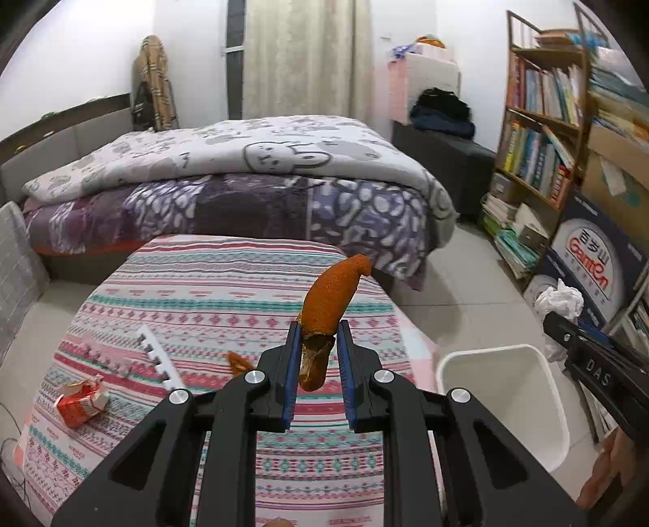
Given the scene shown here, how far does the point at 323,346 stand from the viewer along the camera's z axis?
4.31 inches

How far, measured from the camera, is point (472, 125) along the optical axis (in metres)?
1.346

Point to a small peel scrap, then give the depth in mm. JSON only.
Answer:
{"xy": [239, 361], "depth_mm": 272}

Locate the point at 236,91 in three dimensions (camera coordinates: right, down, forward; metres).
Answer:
(-0.856, -1.819, 1.977)

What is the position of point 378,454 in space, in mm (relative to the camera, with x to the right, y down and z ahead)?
(62, 197, 206)

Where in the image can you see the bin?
(544,373)

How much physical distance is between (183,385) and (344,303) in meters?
0.253

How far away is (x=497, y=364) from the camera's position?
0.308 meters

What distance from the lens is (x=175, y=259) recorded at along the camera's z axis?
0.444 meters

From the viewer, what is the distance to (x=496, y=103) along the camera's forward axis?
1027mm

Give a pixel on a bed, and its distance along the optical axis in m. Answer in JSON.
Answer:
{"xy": [243, 174], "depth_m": 0.555}

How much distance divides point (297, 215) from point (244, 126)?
106.1cm

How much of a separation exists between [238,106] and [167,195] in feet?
7.229

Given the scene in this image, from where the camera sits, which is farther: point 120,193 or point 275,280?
point 120,193

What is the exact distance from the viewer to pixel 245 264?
43.2cm

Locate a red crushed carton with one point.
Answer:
[81,401]

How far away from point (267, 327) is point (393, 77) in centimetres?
235.9

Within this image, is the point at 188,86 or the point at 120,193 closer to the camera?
the point at 120,193

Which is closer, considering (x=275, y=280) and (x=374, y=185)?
(x=275, y=280)

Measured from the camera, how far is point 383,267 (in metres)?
0.525

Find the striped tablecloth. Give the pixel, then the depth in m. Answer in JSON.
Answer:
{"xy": [227, 292], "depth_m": 0.375}

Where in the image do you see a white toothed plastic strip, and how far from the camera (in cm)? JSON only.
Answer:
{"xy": [158, 357], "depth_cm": 26.8}

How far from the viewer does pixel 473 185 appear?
39.58 inches
